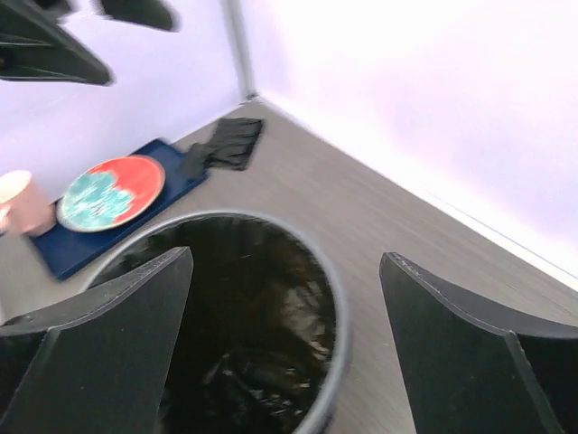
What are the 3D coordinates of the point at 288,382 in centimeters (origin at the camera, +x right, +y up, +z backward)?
(-0.2, -19.4, -41.0)

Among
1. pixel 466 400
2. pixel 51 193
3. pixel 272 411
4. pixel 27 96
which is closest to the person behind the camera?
pixel 466 400

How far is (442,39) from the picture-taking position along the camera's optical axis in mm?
510

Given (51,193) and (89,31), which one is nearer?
(89,31)

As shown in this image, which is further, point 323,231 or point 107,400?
point 323,231

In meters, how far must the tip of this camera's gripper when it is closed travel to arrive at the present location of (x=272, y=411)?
0.33

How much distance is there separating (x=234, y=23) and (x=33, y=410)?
95.3cm

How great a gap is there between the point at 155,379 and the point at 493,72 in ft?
1.80

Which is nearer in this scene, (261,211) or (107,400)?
(107,400)

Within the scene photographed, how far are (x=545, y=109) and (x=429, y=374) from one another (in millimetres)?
496

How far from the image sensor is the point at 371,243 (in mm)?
617

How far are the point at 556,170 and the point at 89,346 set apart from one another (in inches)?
23.12

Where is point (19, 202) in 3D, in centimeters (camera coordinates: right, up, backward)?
(-50.0, 2.7, -64.5)

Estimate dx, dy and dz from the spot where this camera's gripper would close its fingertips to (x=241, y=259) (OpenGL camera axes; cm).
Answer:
(-5.1, -2.9, -24.4)

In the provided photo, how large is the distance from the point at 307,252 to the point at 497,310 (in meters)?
0.24

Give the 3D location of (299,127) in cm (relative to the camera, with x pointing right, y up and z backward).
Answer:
(2.2, 21.5, -86.1)

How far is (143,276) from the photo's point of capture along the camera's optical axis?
0.11 meters

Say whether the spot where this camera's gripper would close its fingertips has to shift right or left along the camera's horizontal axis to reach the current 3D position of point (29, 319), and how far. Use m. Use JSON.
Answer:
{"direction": "left", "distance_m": 0.054}

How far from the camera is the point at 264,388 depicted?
0.43 meters

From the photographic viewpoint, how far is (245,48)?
35.90 inches

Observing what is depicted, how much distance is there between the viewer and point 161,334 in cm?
11.8

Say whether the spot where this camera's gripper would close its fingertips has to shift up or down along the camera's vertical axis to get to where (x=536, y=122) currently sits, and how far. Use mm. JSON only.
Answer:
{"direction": "up", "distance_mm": 145}

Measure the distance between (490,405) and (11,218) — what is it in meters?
0.81

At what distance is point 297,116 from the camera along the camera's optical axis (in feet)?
2.92

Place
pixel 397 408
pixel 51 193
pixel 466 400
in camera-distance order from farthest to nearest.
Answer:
pixel 51 193 > pixel 397 408 > pixel 466 400

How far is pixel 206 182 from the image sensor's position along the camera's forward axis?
769 millimetres

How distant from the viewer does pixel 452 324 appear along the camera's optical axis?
85 mm
